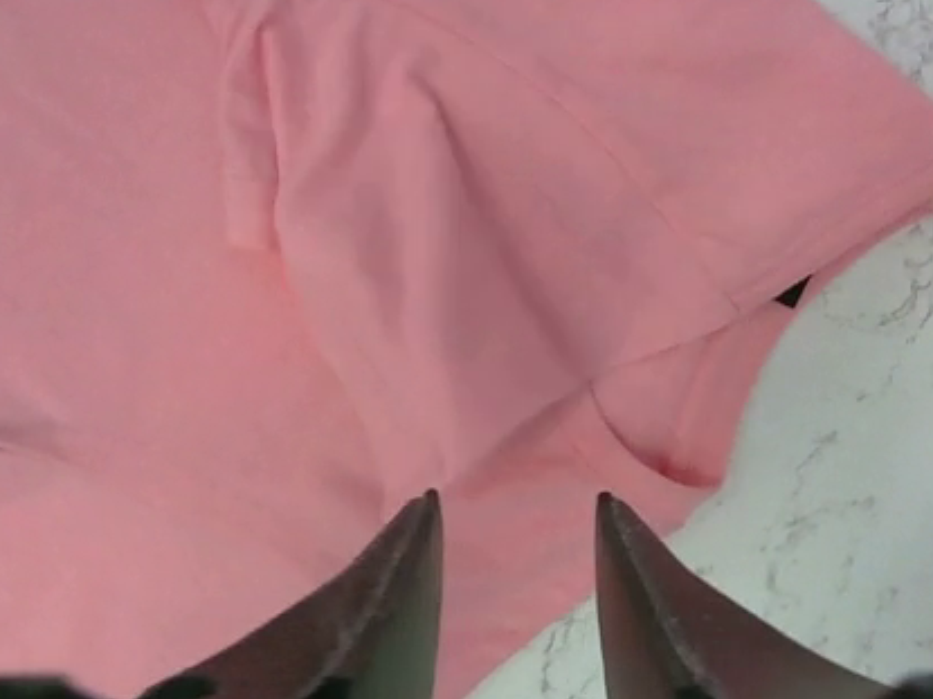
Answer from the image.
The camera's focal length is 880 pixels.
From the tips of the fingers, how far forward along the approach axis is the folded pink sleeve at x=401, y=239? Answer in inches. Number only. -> 6.2
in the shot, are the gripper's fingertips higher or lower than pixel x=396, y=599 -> higher
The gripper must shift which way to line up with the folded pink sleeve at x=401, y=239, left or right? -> left
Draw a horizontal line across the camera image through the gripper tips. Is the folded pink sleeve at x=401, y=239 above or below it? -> above
